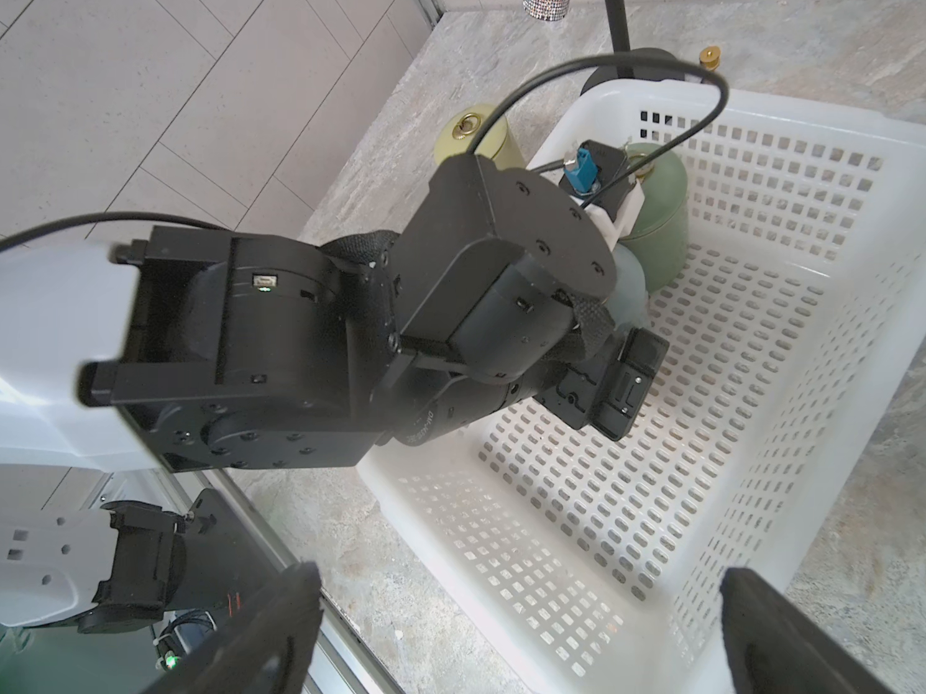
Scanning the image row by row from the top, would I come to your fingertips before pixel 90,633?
Yes.
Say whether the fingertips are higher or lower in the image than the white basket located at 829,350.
The fingertips are lower in the image.
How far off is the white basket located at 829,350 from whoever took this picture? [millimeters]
Somewhere near 273 mm.
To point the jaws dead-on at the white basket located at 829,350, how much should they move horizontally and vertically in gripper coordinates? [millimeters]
Move 201 mm right and 39 mm down.
